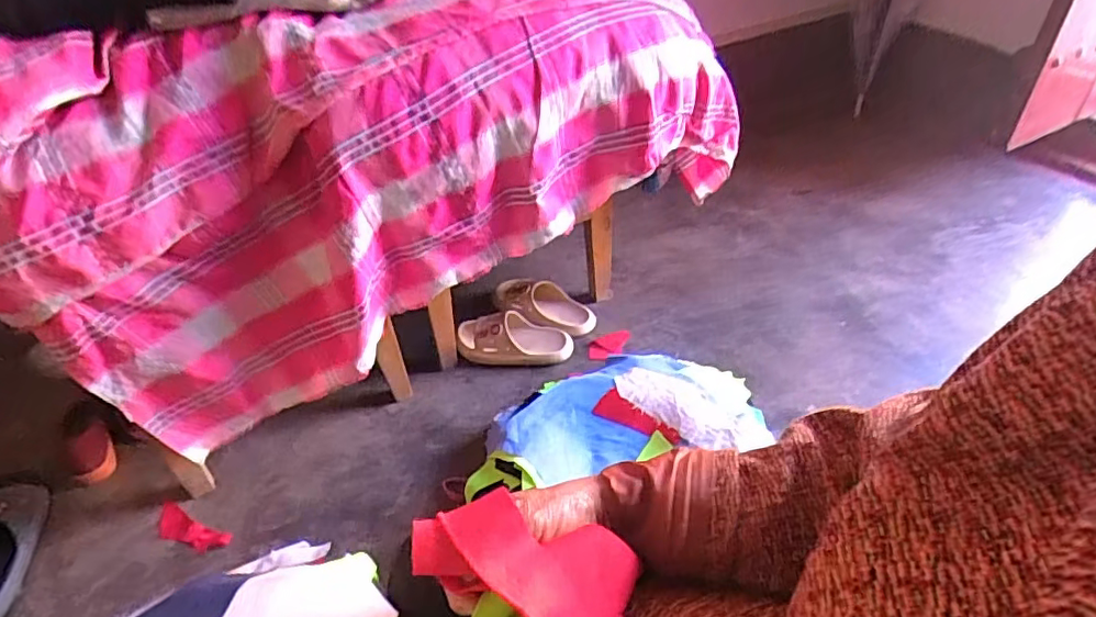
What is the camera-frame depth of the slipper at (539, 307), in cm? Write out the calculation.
Edges: (498, 286), (597, 321)
True size across the view ~ 21.0 cm
Size in pixels = sqrt((597 - 498)**2 + (321 - 286)**2) = 105 px
Focal length ~ 630 px
Distance = focal length * true size / size in pixels = 630 * 21.0 / 105 = 126.0 cm
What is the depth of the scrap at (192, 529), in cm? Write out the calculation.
Edges: (162, 507), (229, 544)
True size across the view ~ 11.6 cm
Size in pixels = sqrt((229 - 162)**2 + (544 - 507)**2) = 77 px
Distance = focal length * true size / size in pixels = 630 * 11.6 / 77 = 94.9 cm
